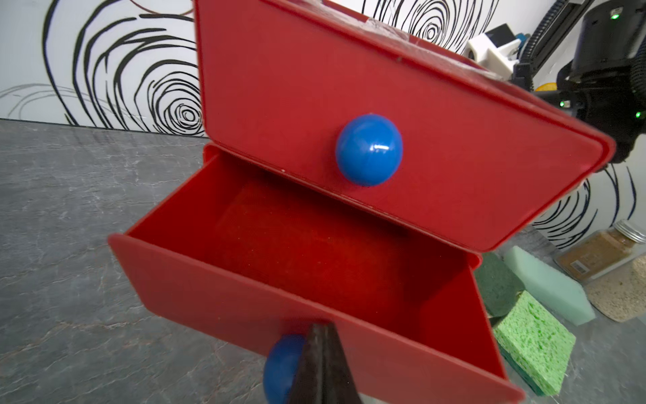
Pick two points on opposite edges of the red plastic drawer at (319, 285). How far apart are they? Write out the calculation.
Physical span ~ 17.5 cm
Edge pixels: (148, 214), (500, 360)
Span in the image = sqrt((500 - 148)**2 + (360 - 214)**2) = 381 px
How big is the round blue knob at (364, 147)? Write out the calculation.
Physical span ~ 2.8 cm
Edge pixels: (339, 135), (399, 165)
Span in the image = sqrt((399 - 339)**2 + (165 - 135)**2) = 67 px
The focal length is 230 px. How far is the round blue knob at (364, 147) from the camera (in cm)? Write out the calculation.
Depth = focal length * physical span / span in the image = 230 * 2.8 / 67 = 9.6 cm
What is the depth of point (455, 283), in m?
0.147
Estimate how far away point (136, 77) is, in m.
0.352
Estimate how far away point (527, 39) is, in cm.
55.3
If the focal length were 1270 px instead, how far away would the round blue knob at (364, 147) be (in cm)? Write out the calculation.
Depth = focal length * physical span / span in the image = 1270 * 2.8 / 67 = 53.1 cm
